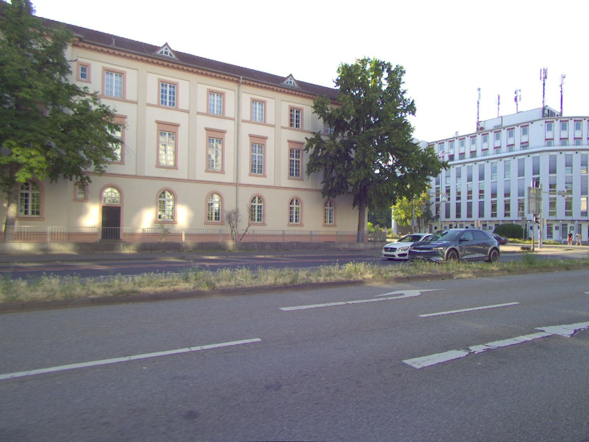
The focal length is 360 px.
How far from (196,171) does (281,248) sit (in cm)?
846

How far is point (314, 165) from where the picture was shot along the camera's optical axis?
28492 millimetres

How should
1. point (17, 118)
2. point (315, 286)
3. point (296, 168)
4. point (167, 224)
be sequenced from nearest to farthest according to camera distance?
1. point (315, 286)
2. point (17, 118)
3. point (167, 224)
4. point (296, 168)

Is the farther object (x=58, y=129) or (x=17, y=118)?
(x=58, y=129)

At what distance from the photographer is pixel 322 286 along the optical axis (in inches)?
350

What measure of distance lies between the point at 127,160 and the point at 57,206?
5.15 m

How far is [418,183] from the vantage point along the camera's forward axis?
3006cm

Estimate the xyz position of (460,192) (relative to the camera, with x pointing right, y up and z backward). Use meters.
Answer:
(34.95, 5.68, -77.27)

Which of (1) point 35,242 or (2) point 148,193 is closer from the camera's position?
(1) point 35,242

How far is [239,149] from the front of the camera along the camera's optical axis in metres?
28.5

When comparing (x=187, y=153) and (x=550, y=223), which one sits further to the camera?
(x=550, y=223)

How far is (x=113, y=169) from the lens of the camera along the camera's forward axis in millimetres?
23980

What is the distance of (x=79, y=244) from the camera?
1931 centimetres

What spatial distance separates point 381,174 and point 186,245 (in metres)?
15.5

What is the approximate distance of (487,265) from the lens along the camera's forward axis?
12.9m

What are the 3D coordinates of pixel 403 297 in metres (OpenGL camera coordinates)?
(2.32, -1.56, -7.80)

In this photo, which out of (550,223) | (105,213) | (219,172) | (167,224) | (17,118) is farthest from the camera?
(550,223)

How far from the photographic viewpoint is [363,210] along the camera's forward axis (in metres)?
34.7

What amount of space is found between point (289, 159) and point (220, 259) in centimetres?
1563

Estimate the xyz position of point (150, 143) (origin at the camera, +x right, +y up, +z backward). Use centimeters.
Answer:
(-1014, 522, -2521)

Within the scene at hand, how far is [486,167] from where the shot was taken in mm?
73280

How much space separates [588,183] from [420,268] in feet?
234

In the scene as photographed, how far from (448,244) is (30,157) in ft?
62.6
